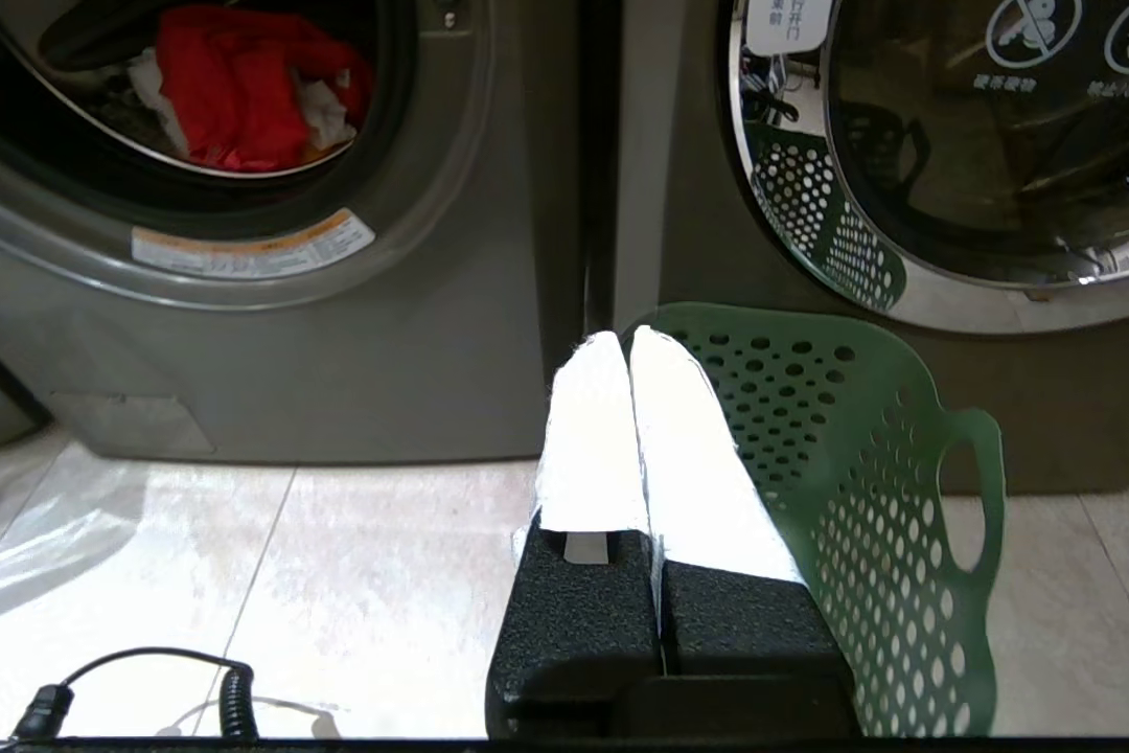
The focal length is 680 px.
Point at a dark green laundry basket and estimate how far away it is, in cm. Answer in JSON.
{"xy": [845, 430], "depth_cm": 68.8}
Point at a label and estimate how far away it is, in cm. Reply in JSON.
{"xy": [301, 252], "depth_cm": 66.0}
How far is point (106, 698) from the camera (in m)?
0.711
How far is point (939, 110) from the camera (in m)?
0.488
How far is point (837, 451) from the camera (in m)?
0.708
